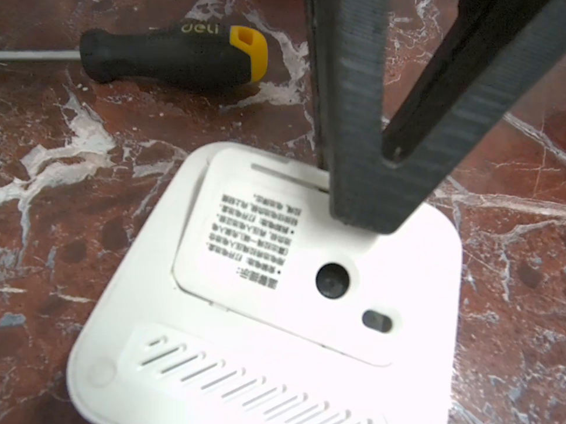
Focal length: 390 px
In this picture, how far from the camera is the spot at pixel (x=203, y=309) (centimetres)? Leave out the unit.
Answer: 8.8
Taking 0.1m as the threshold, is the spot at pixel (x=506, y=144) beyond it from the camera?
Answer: Yes.
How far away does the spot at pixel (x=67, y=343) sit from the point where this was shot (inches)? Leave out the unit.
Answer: 4.9
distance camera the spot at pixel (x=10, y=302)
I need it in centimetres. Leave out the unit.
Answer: 12.9
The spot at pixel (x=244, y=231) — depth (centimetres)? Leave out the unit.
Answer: 9.5
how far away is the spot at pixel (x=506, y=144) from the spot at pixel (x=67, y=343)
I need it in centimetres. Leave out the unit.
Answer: 20.9
